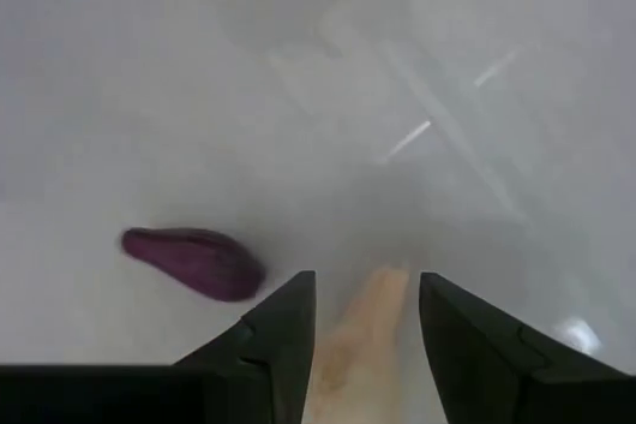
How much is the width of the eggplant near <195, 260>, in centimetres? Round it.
2 cm
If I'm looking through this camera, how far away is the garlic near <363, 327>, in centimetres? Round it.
16 cm
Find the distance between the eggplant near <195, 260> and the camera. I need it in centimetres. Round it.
14 cm
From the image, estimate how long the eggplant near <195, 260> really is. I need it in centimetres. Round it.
5 cm
